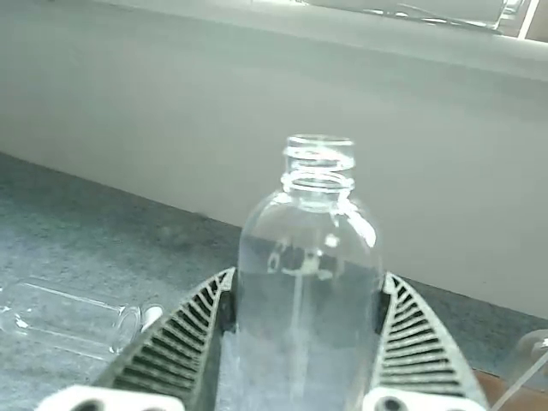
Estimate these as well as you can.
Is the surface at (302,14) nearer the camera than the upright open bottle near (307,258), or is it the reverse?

the upright open bottle near (307,258)

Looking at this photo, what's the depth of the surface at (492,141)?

393 millimeters

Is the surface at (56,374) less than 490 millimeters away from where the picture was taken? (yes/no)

yes

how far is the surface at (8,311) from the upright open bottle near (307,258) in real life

303 millimeters

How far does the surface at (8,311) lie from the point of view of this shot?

302 millimeters

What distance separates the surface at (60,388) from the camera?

248 millimeters

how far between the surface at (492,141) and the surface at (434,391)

377 millimeters

